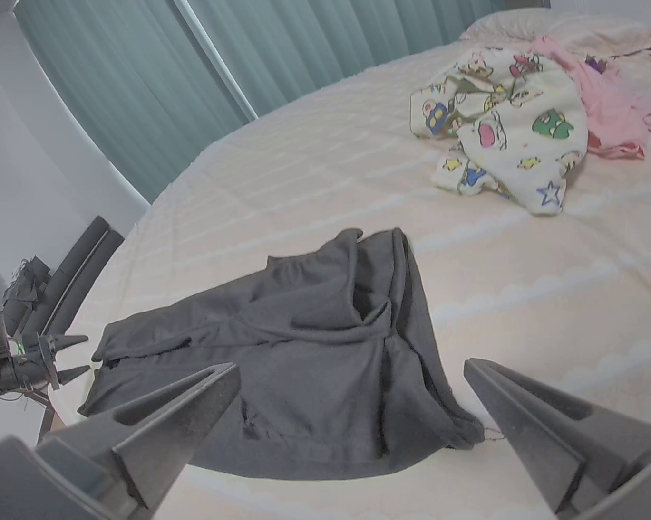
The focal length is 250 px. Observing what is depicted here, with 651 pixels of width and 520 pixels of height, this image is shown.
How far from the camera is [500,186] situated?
21.4cm

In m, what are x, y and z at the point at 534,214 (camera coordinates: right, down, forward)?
(0.200, -0.041, 0.186)

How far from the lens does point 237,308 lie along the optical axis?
287mm

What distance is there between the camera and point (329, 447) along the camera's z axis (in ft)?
0.502

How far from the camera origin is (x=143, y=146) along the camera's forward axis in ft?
5.604

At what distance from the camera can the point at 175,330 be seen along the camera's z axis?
324 millimetres

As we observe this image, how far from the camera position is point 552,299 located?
14.4 cm

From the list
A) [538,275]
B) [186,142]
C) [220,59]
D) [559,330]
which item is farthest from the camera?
[186,142]

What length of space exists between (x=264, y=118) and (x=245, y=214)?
3.129 ft

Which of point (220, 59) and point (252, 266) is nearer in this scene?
point (252, 266)

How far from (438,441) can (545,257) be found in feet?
0.556

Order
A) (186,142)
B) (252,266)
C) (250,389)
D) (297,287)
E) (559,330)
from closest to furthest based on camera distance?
(559,330) < (250,389) < (297,287) < (252,266) < (186,142)

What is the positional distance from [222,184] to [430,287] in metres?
0.649

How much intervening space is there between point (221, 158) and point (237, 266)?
29.91 inches

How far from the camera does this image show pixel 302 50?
46.28 inches

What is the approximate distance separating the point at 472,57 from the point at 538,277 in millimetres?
322

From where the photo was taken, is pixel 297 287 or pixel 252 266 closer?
pixel 297 287

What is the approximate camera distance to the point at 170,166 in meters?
1.878

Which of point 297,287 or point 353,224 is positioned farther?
point 353,224

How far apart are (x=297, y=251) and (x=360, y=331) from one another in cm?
16.1

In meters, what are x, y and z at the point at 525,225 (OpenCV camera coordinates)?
(0.188, -0.030, 0.187)

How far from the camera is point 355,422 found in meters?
0.154

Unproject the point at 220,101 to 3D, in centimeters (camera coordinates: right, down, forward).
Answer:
(-74.0, -107.3, 143.5)
